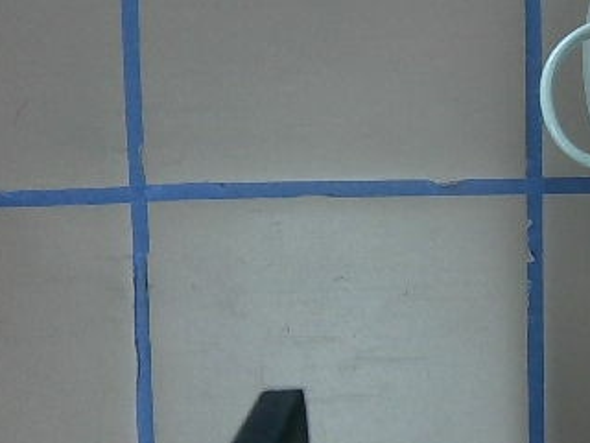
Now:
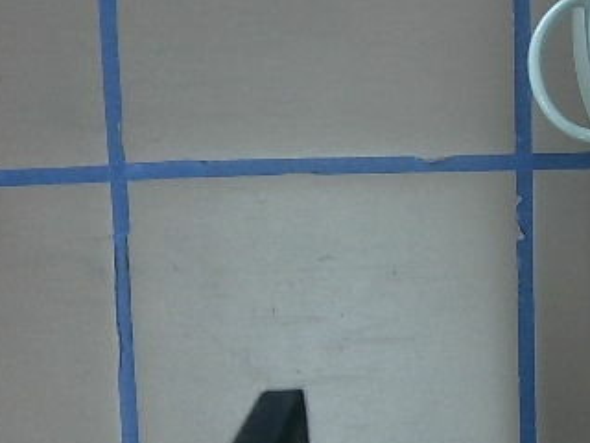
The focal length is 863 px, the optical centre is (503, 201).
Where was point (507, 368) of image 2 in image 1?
[517, 388]
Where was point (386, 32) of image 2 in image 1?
[401, 59]
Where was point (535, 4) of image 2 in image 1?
[547, 34]
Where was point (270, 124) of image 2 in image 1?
[287, 148]
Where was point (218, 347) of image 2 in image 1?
[233, 366]
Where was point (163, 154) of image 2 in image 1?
[182, 176]
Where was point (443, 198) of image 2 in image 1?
[455, 221]
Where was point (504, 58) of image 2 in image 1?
[515, 84]
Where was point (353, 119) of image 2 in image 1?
[367, 143]
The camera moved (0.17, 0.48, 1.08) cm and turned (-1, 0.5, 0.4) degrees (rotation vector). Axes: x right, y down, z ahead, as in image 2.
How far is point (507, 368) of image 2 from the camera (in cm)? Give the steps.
Match in image 1: (517, 388)
Lens distortion: small
Corrected for the turn = (517, 388) rotated by (1, -0.5, -0.4) degrees = (511, 372)
Disparity in x = 511 − 507 = 4 px, too small to triangulate
Estimated depth ≈ 51.9 cm
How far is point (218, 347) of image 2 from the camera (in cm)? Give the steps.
Match in image 1: (233, 366)
Lens distortion: small
Corrected for the turn = (233, 366) rotated by (1, -0.5, -0.4) degrees = (227, 353)
Disparity in x = 227 − 218 = 9 px, too small to triangulate
Estimated depth ≈ 51.6 cm
